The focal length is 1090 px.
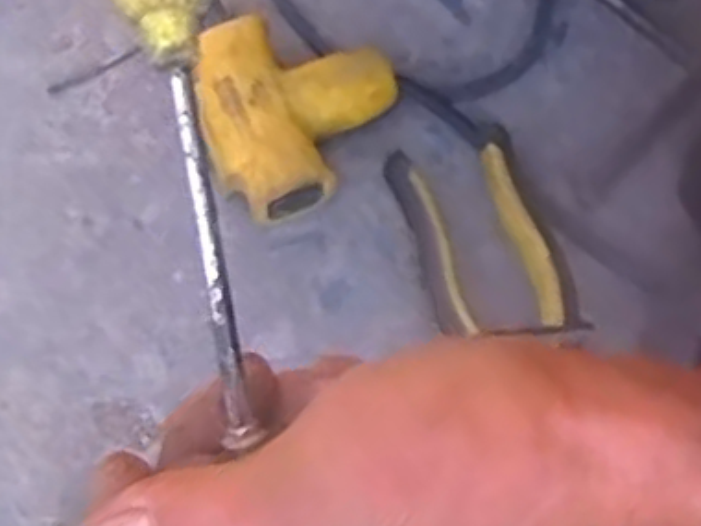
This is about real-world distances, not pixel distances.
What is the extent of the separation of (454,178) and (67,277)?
18.0cm

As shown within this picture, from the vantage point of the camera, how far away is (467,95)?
50.3 cm

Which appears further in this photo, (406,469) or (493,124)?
(493,124)

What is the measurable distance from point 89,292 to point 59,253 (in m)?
0.023

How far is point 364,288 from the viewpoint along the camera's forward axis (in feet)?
1.566

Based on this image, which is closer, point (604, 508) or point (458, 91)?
point (604, 508)

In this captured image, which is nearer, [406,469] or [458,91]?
[406,469]

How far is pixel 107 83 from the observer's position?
0.506 m

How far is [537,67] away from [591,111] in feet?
0.106

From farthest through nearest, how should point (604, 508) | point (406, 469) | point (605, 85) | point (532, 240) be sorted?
point (605, 85) → point (532, 240) → point (604, 508) → point (406, 469)

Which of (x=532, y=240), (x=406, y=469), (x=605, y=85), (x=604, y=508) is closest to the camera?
(x=406, y=469)

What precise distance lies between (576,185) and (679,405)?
250mm

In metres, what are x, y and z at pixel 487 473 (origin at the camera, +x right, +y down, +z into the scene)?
(0.029, 0.045, 0.237)

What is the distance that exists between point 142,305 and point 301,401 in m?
0.204

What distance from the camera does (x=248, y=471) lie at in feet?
0.735

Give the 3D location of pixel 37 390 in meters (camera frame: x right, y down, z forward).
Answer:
(-0.136, 0.055, 0.466)

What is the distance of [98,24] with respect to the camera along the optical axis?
0.510 metres

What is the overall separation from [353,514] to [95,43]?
0.346m

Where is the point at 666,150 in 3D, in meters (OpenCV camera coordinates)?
(0.143, -0.051, 0.501)

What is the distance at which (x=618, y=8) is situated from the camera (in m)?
0.520

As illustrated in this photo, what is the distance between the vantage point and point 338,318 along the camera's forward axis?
47.0 centimetres

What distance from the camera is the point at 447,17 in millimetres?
521

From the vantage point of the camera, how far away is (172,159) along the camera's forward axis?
0.497 metres
